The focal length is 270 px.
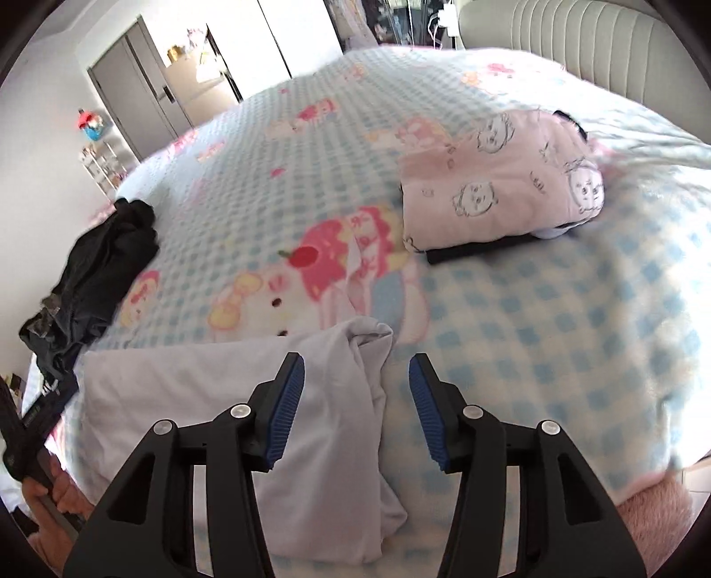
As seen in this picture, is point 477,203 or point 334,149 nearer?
point 477,203

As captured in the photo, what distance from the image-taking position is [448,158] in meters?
0.177

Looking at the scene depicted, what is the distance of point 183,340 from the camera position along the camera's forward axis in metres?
0.218

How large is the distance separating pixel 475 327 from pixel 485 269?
0.042 metres

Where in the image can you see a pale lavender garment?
(231, 400)

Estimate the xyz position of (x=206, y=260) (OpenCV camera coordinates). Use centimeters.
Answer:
(-16.5, -3.3, 27.2)

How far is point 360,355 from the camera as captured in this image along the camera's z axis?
147 millimetres

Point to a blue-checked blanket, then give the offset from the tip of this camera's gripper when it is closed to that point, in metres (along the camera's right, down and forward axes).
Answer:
[533, 334], offset (0.100, -0.012, 0.002)

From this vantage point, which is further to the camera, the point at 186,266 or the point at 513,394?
the point at 186,266

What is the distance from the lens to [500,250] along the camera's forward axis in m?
0.168

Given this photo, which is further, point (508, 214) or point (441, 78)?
point (441, 78)

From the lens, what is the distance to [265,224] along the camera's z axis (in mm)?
273

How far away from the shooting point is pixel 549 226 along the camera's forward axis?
0.449 feet

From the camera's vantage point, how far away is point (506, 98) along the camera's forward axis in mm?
263

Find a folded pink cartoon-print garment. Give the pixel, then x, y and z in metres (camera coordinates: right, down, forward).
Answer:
[502,182], at (0.093, -0.068, 0.147)

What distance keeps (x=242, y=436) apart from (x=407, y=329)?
0.386 ft

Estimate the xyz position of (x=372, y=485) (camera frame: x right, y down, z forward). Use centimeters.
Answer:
(0.8, 9.9, 11.3)

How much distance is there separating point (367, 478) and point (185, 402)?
13.8 cm

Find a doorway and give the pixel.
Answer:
(147, 98)

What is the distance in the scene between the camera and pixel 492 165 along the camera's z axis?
152 mm

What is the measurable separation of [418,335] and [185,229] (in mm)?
348

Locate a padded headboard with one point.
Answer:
(577, 40)

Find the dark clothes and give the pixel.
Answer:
(93, 262)
